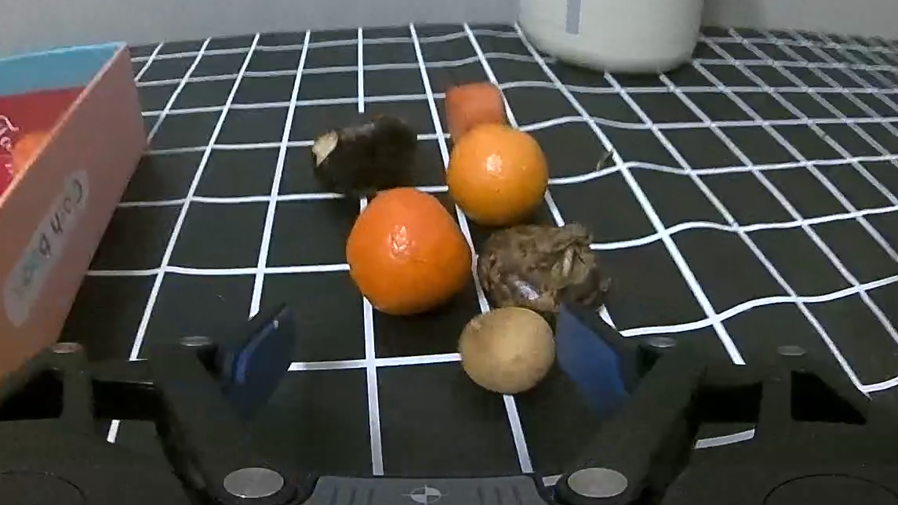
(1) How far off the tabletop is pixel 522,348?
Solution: about 0.022 m
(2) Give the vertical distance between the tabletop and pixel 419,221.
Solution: about 0.034 m
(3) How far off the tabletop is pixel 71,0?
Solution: about 0.037 m
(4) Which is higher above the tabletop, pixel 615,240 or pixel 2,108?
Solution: pixel 2,108
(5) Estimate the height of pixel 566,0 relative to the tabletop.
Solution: about 0.044 m
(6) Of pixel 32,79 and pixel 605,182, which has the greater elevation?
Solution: pixel 32,79
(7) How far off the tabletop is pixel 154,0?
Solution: about 0.025 m
